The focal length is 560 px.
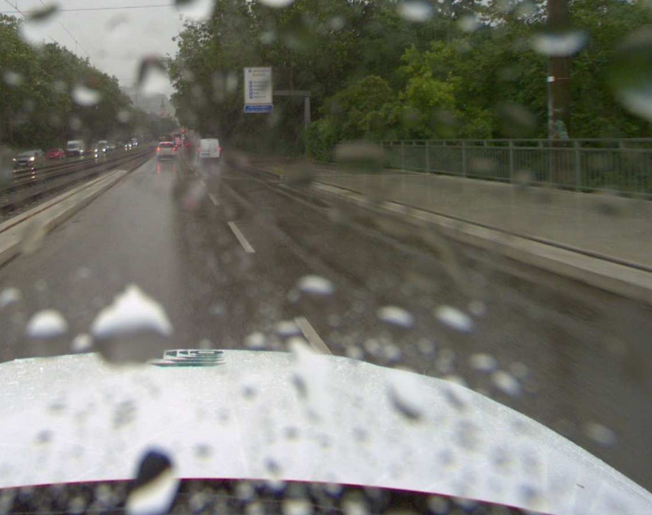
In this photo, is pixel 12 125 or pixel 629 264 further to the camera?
pixel 12 125

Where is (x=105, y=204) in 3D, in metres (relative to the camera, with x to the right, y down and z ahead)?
(-5.34, -1.13, 12.96)

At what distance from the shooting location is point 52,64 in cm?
6517

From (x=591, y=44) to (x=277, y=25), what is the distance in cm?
2329

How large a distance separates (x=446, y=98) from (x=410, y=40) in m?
7.78

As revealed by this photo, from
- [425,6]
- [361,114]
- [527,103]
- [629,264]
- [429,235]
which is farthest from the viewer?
[425,6]

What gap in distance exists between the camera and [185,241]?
8380mm

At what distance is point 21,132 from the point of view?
64.7m

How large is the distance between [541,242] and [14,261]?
669cm

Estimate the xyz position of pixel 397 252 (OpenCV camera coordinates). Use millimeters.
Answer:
(863, -113, 8207)

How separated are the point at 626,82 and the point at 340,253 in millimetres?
19100

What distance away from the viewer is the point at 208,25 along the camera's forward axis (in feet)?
123

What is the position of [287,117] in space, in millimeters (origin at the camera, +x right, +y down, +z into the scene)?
(-2804, -9842, 40570)

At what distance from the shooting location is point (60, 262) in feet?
21.6

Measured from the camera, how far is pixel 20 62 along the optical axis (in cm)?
4699

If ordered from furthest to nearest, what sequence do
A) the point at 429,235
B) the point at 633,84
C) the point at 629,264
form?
the point at 633,84 → the point at 429,235 → the point at 629,264

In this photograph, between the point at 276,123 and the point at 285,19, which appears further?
the point at 276,123

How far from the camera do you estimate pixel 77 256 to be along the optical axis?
712 cm

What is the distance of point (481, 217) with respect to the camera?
10.2 metres

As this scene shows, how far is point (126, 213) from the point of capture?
11.4m

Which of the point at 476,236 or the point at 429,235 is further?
the point at 429,235

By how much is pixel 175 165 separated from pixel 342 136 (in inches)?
827

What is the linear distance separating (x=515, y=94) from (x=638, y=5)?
528cm
